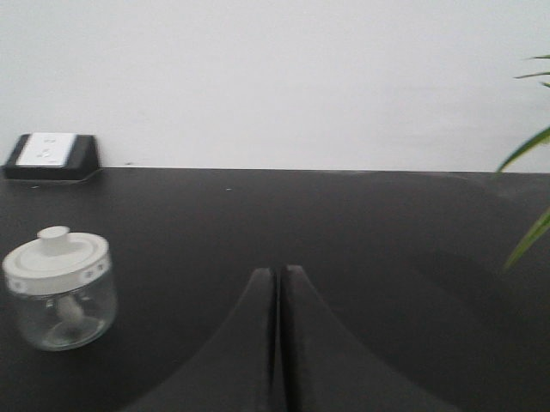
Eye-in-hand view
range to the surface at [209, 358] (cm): 7.6
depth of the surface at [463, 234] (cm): 60.4
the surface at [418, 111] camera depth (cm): 83.6
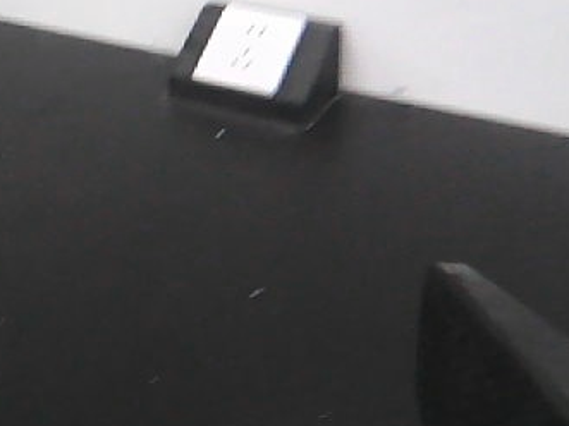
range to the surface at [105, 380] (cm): 52.9
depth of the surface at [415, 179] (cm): 70.9
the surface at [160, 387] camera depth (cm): 52.7
